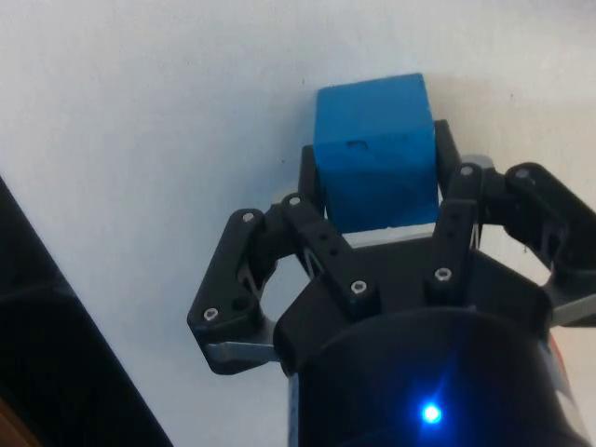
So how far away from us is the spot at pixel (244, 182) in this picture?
0.31 m
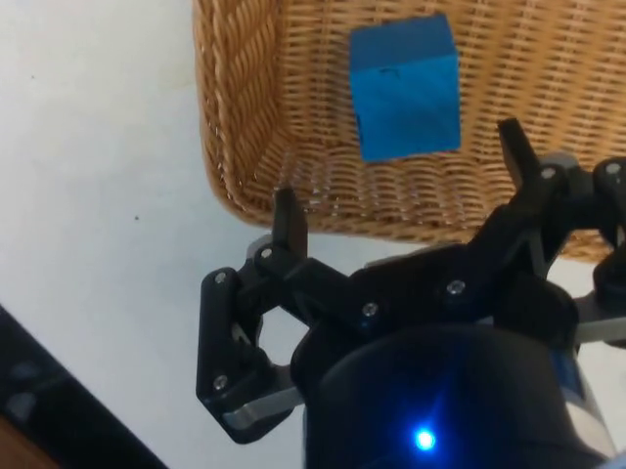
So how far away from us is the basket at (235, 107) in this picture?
0.30 m
